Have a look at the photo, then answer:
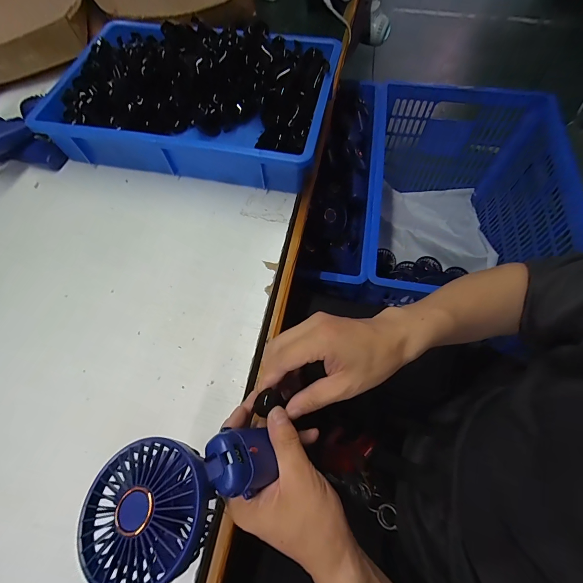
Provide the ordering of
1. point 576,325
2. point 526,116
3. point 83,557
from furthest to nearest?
1. point 526,116
2. point 576,325
3. point 83,557

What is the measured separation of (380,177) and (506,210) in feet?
1.811

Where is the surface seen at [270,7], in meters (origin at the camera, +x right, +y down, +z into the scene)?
(-0.057, -0.752, 0.826)

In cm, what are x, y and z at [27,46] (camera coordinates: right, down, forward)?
(-50.3, -46.6, 59.4)

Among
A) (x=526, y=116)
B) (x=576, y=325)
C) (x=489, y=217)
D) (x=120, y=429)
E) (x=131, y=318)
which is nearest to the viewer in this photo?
(x=576, y=325)

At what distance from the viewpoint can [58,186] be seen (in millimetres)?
519

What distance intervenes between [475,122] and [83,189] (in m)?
1.133

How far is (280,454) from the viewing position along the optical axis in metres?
0.244

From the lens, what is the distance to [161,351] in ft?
1.263

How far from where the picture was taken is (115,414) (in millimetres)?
358

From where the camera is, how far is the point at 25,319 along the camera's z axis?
16.36 inches

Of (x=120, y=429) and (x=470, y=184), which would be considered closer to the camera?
(x=120, y=429)

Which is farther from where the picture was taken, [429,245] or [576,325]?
[429,245]

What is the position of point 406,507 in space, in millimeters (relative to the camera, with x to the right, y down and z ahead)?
(147, 276, 398)

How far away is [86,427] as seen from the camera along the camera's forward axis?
1.163 feet

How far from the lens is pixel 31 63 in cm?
61.4

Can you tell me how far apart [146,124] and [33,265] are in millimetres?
294

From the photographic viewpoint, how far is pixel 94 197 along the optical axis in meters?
0.507

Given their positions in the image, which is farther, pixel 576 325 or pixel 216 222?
pixel 216 222

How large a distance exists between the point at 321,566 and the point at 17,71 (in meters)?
0.934

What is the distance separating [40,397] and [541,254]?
1173 millimetres

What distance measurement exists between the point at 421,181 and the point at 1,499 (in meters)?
1.358

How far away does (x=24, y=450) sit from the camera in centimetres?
34.9
